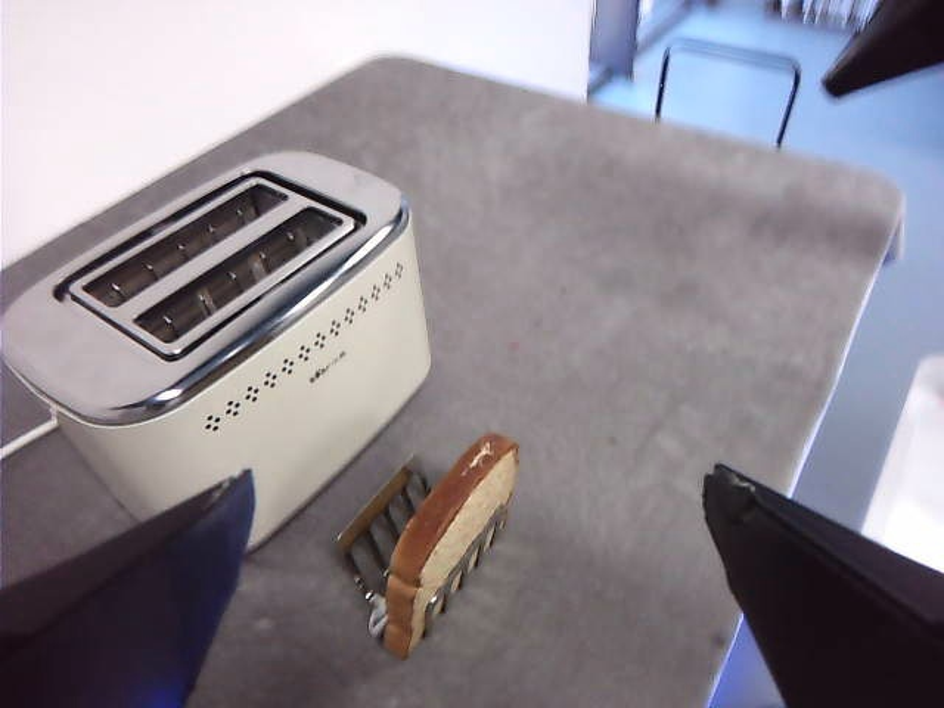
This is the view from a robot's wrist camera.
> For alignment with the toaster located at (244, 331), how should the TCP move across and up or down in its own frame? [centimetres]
left by 13.4 centimetres, down by 4.7 centimetres
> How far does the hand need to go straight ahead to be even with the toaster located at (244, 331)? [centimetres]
approx. 24.1 centimetres
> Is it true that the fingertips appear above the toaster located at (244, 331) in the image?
no
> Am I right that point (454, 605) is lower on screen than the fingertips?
yes
